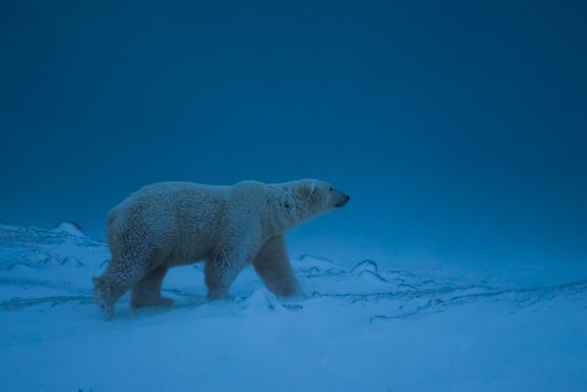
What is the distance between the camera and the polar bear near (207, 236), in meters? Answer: Approximately 3.446 m
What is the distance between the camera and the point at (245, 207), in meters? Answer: Approximately 3.586 m
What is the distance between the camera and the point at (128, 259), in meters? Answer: Approximately 3.079 m
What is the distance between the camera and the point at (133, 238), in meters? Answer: Approximately 3.104 m
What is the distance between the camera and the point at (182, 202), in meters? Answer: Approximately 3.370 m
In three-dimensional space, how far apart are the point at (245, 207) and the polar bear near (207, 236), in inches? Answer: Approximately 16.6 in
